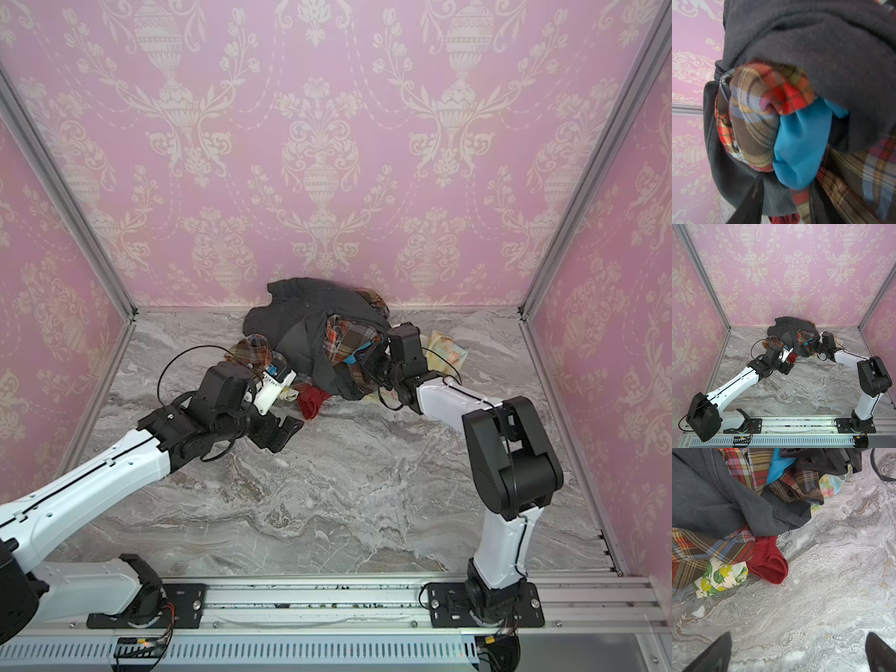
From where the picture was taken, the turquoise cloth located at x=780, y=458 is about 24cm away.
From where the picture was taken, the small dark red cloth located at x=769, y=562 is about 25cm away.
From where the picture was taken, pixel x=781, y=642 is about 26cm away.
From where the picture was taken, pixel x=892, y=474 is about 35cm away.
From where the picture was taken, pixel x=872, y=545 is about 30cm away.
From where the picture was taken, pixel x=757, y=663 is about 25cm away.
